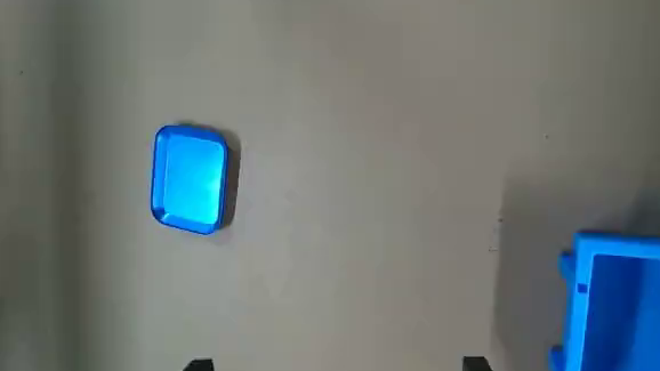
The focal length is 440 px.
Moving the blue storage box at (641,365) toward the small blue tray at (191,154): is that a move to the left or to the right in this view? left
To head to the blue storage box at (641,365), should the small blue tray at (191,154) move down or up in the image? down
